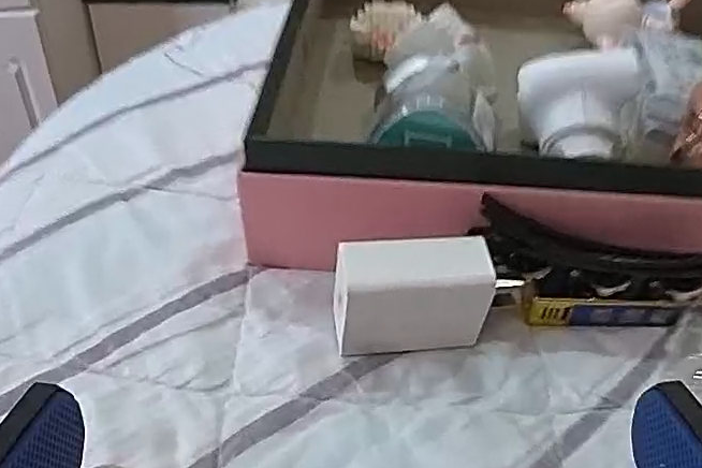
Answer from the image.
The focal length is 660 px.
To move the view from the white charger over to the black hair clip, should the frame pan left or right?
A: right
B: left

A: right

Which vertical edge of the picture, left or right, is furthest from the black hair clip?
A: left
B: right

A: left

